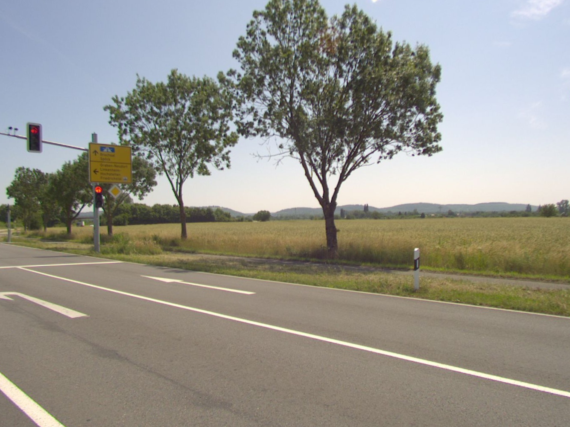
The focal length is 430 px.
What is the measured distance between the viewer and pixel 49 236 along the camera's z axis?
5589cm

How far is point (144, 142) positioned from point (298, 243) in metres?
12.8

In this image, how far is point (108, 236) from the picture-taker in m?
41.6

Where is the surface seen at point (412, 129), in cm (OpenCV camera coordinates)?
(631, -403, 2138)

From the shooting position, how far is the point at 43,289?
9.61 meters

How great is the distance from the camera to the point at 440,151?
21579mm

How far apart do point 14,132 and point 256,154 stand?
466 inches

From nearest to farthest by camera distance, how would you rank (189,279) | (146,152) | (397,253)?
(189,279)
(397,253)
(146,152)

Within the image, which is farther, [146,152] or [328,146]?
[146,152]

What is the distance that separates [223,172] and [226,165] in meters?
0.56

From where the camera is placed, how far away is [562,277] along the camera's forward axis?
13.7 meters

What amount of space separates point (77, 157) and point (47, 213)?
97.1 ft

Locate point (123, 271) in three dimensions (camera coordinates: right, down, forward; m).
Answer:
(-5.49, 1.90, 14.22)

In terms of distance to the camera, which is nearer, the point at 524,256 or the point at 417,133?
the point at 524,256

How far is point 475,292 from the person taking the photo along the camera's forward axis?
31.6 feet

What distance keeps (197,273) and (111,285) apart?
11.5 ft

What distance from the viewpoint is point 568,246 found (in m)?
19.3

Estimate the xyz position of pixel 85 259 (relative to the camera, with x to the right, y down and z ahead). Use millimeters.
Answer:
(-9473, 2103, 19844)

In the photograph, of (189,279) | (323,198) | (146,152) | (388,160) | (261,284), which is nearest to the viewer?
(261,284)

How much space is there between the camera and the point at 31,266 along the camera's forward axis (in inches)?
604

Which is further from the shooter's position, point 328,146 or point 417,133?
point 417,133

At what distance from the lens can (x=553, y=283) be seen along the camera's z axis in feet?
43.5

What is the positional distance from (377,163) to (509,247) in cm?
669
